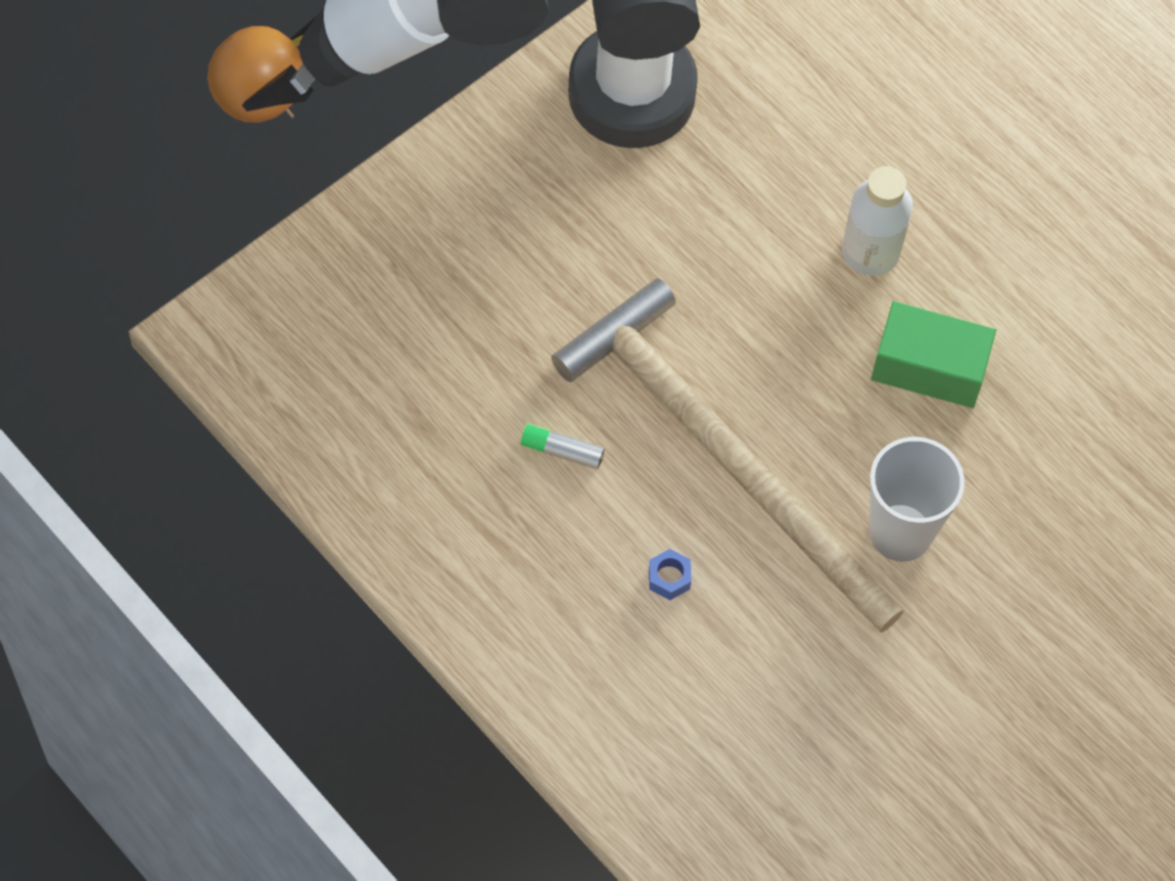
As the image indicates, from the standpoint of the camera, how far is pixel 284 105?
95.45 inches

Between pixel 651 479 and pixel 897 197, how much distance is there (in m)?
0.296

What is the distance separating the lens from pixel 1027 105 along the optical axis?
2.547 metres

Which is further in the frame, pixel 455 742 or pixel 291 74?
pixel 455 742

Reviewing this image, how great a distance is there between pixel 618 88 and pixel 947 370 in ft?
1.187

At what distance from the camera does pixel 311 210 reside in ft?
8.138

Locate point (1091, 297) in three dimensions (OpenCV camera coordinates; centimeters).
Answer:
(41.3, -11.8, 246.9)

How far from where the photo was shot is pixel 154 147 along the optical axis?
131.16 inches

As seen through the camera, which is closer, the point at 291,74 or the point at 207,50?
the point at 291,74

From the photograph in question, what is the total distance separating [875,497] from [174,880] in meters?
0.875

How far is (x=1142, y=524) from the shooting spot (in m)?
2.381

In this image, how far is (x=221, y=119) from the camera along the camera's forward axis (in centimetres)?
335.0

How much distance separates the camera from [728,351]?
243.6cm

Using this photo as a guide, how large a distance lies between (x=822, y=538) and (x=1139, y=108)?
1.653ft

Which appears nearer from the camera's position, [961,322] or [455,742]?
[961,322]

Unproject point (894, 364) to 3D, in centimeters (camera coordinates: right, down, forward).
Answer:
(24.4, -6.0, 239.3)

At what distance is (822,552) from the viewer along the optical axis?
7.663 feet
